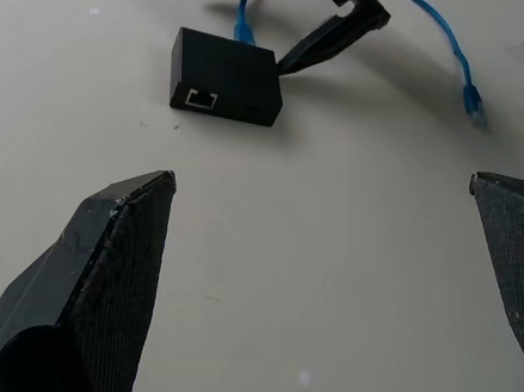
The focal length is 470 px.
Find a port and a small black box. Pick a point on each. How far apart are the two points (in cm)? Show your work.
Port: at (204, 101), depth ≈ 24.0 cm
Small black box: at (223, 78), depth ≈ 24.7 cm
Difference in the image plane ≈ 1.6 cm
Depth difference = 24.7 - 24.0 = 0.7 cm
Distance = sqrt(difference in the image plane^2 + depth difference^2) = sqrt(1.6^2 + 0.7^2) = 1.7 cm
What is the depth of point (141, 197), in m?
0.08
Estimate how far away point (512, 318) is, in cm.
8.4
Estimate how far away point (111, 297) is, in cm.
6.8
